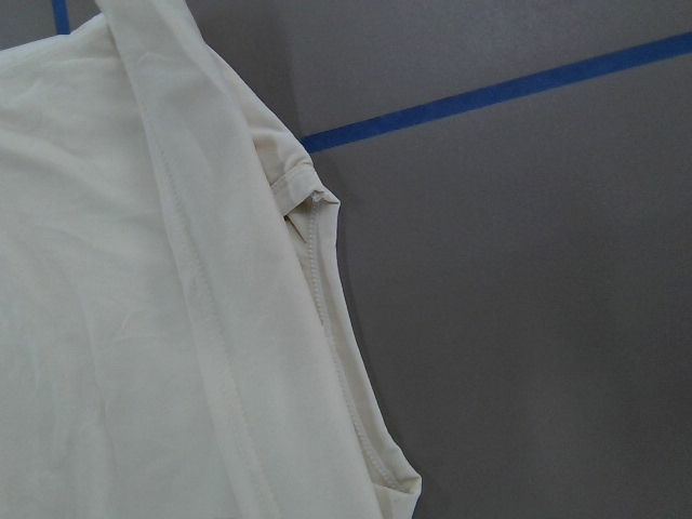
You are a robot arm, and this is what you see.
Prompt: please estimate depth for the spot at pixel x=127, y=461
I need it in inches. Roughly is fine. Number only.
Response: 11

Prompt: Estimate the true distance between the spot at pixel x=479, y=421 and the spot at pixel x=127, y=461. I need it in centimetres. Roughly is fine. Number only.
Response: 20

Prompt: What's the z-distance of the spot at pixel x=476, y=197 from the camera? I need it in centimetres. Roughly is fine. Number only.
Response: 26

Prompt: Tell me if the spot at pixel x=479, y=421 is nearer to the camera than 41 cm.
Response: Yes.

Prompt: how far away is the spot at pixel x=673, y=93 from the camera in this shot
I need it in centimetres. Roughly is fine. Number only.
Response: 24

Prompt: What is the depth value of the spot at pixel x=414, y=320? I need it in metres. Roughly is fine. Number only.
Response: 0.26

